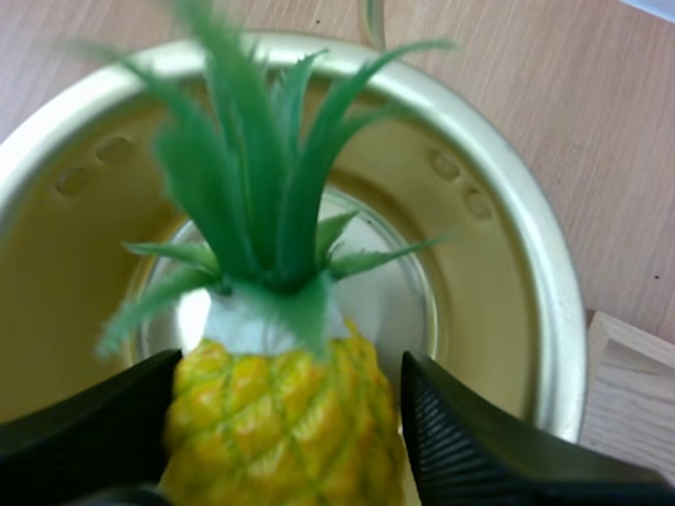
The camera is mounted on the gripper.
Check which of the spot at pixel (426, 40) and the spot at pixel (520, 447) is farther from the camera. -> spot at pixel (426, 40)
Who's farther from the camera here, the spot at pixel (52, 96) or the spot at pixel (486, 422)? -> spot at pixel (52, 96)
Need depth of the spot at pixel (541, 420) from the camera. (in m) -> 0.098
I'd like the distance from the camera to the spot at pixel (527, 52). (in m) -> 0.188
